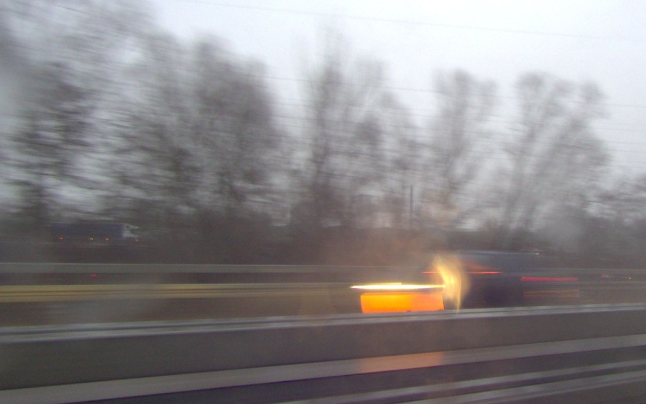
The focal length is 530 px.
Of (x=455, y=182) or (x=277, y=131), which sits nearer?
(x=277, y=131)

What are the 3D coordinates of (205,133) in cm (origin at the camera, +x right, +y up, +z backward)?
(-389, 218, -1909)

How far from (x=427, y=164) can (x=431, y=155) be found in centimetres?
113

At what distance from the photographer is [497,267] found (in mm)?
10587

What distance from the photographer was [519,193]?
32.5 m

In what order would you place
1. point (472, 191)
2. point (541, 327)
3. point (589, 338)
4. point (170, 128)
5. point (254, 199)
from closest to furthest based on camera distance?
point (541, 327) → point (589, 338) → point (170, 128) → point (254, 199) → point (472, 191)

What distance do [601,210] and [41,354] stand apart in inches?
884

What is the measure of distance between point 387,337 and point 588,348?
1.81 m

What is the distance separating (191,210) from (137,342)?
8018 millimetres

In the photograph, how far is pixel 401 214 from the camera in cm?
3261

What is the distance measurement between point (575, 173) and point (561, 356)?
33.1 metres

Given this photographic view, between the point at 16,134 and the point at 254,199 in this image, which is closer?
the point at 254,199

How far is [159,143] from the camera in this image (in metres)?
17.8

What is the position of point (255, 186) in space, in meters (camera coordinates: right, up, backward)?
(-2.24, 0.49, -18.90)

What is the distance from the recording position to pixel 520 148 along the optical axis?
33.1 metres

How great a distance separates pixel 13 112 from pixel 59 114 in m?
2.01

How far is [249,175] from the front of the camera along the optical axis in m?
19.3

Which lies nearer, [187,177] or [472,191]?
[187,177]

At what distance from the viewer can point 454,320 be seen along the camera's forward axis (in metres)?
2.92

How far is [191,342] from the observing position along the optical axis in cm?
1201

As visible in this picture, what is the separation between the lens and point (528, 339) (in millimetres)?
3158

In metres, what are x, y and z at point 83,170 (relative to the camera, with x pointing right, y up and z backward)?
(-10.63, 1.29, -26.04)

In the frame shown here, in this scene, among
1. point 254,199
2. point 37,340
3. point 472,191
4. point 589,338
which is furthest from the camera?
point 472,191
